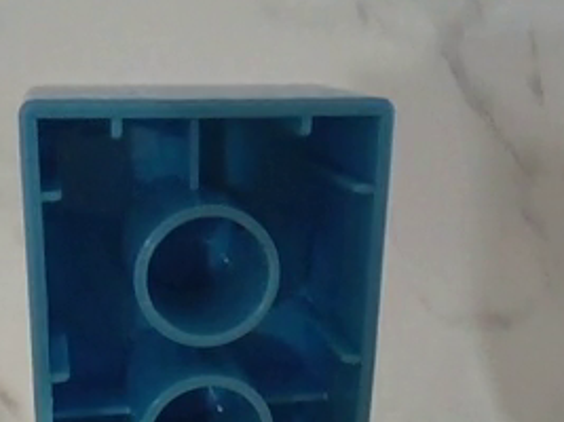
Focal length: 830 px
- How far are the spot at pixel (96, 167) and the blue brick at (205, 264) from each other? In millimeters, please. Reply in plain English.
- The blue brick at (205, 264) lies at a distance from the spot at pixel (96, 167) of about 17 mm.
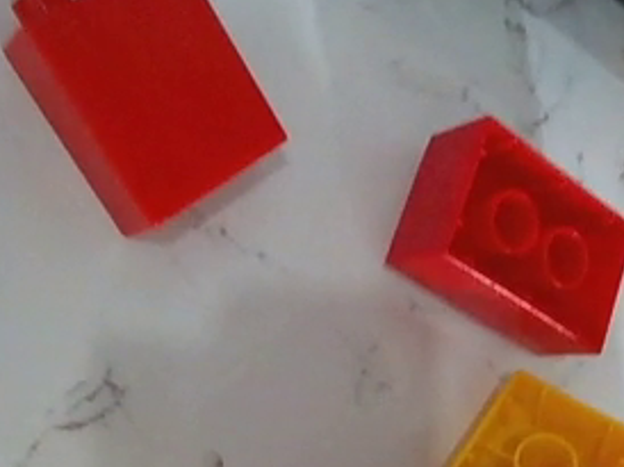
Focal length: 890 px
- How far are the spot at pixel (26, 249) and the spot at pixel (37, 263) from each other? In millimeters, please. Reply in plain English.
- The spot at pixel (37, 263) lies at a distance from the spot at pixel (26, 249) of about 3 mm.
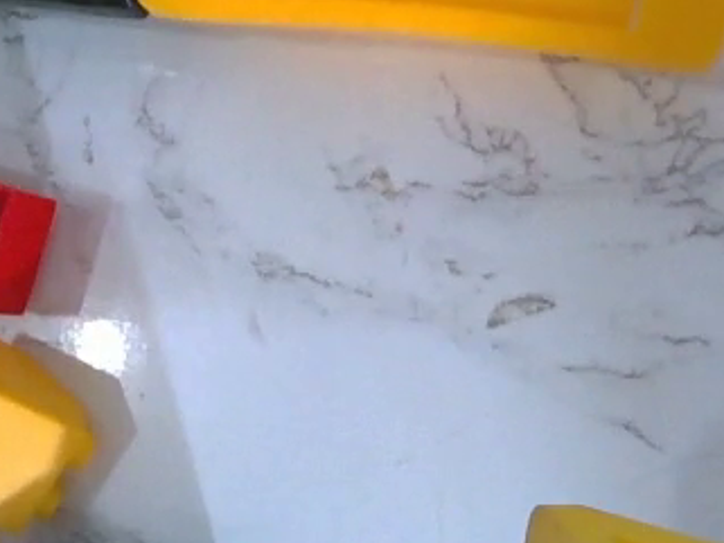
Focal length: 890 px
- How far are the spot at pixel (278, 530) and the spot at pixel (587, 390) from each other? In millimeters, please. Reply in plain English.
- The spot at pixel (587, 390) lies at a distance from the spot at pixel (278, 530) of about 76 mm.
